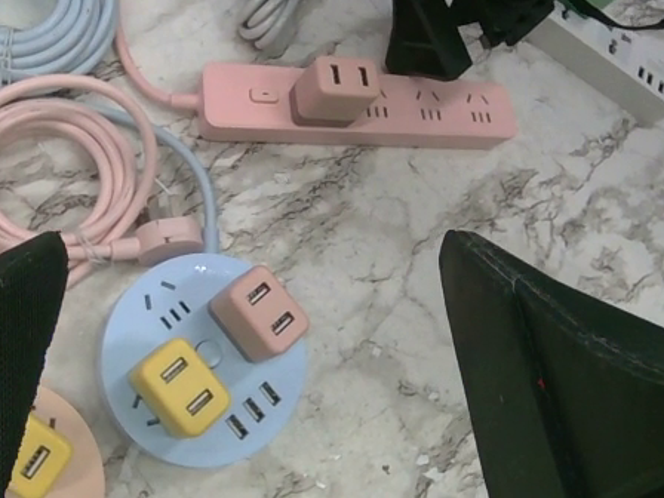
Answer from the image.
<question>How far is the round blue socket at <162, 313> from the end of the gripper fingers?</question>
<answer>7.9 inches.</answer>
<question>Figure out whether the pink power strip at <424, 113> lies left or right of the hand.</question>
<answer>Right.</answer>
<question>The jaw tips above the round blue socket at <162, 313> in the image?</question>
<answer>Yes.</answer>
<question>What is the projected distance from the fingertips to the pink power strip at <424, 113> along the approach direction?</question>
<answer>8.9 inches.</answer>
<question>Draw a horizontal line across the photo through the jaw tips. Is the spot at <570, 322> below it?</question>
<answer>Yes.</answer>
